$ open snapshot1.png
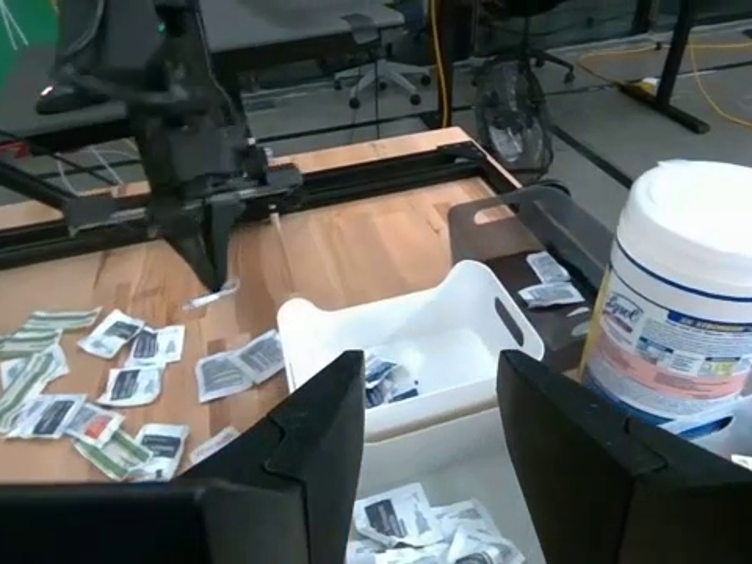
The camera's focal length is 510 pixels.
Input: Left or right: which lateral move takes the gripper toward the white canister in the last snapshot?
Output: right
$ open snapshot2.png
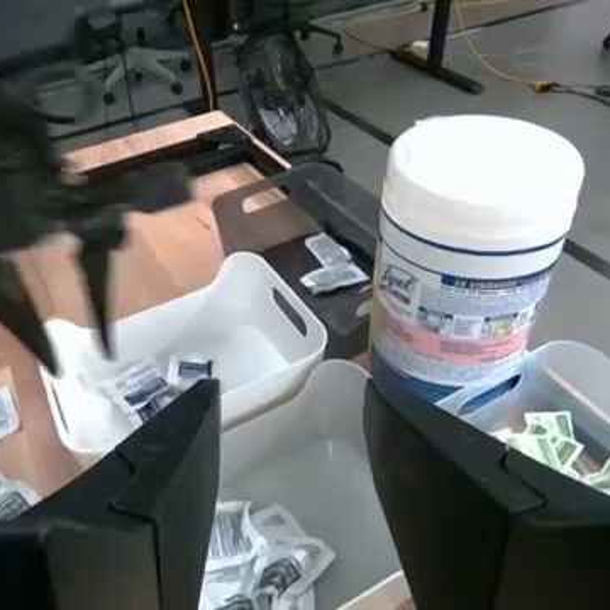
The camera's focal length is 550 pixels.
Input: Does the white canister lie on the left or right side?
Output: right
